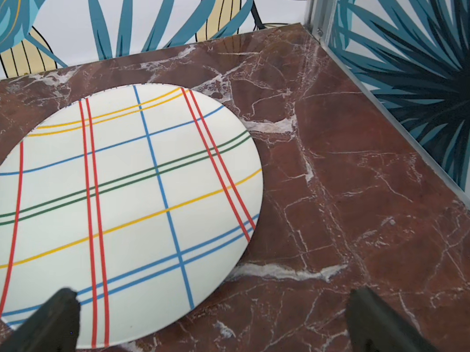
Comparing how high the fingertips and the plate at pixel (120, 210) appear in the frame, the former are lower.
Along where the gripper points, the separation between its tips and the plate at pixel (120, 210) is 5.9 inches.
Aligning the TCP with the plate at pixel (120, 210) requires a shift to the left.
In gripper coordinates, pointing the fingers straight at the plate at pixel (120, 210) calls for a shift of 3.3 inches to the left and 3.6 inches down.
